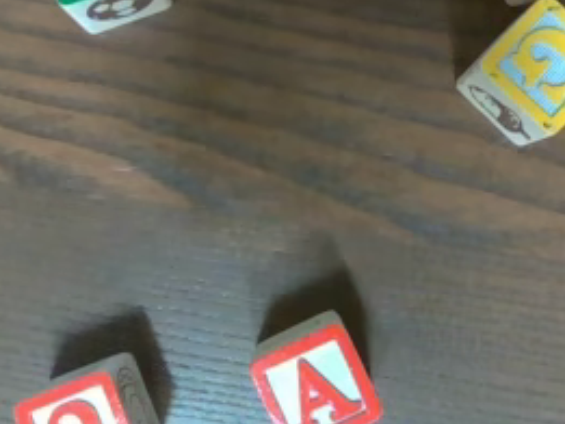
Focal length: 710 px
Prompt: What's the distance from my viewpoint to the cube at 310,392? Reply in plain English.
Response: I'd estimate 199mm.

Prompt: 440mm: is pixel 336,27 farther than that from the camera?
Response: no

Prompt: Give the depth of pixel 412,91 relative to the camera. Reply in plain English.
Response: About 230mm.

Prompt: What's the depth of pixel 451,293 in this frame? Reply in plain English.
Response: 229mm, roughly.

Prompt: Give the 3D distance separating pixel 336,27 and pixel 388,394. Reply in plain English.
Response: It comes to 121mm.

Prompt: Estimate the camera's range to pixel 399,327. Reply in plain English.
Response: Looks like 229mm.

